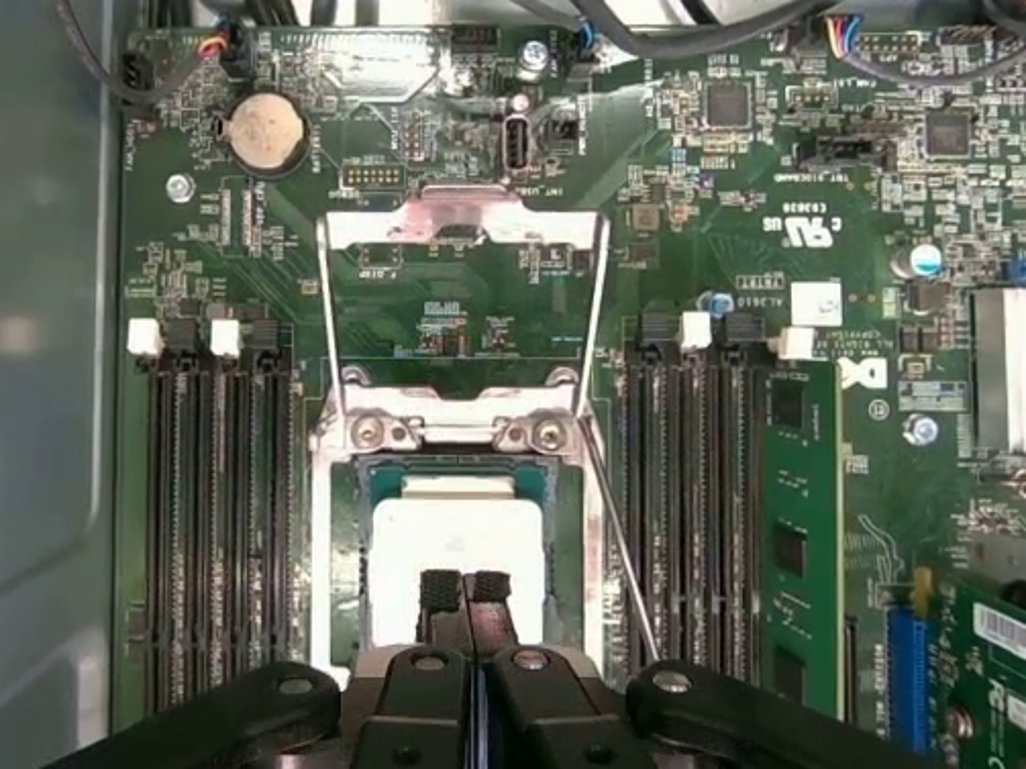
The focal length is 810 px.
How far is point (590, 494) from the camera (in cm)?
20.8
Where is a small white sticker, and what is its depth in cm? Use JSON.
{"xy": [1024, 716], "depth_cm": 16.5}
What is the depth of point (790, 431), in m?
0.192
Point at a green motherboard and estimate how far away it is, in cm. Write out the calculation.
Position in the image: (761, 231)
Edges: (120, 375), (973, 384)
Apparent span = √((973 - 120)² + (384 - 375)²) = 853 px
Physical span ≈ 22.3 cm
Depth = focal length · physical span / apparent span = 810 · 22.3 / 853 = 21.2 cm
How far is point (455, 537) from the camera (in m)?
0.202
